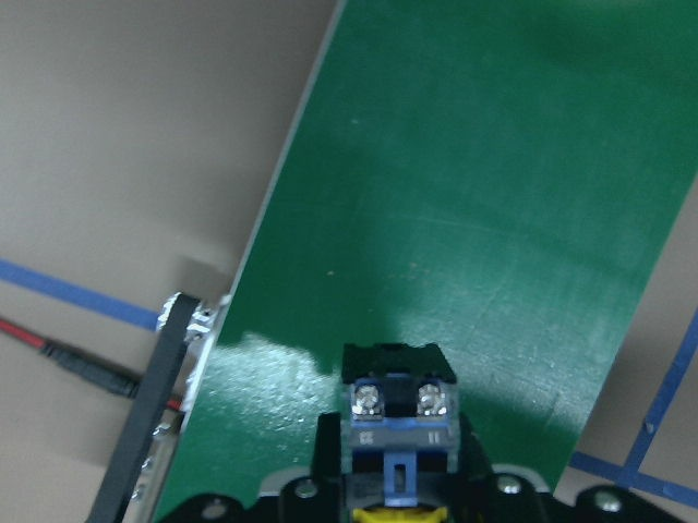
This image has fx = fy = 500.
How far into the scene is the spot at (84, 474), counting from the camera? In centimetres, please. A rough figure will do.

26 cm.

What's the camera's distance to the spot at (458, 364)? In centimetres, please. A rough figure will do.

19 cm.

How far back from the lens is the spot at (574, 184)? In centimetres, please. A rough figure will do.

19 cm.

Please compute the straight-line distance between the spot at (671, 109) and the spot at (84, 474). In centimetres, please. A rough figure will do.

32 cm.

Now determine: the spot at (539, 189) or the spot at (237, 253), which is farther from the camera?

The spot at (237, 253).

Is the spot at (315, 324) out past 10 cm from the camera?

Yes.

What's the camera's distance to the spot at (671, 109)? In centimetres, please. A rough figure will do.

19 cm.

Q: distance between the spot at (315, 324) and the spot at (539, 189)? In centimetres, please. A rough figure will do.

10 cm.

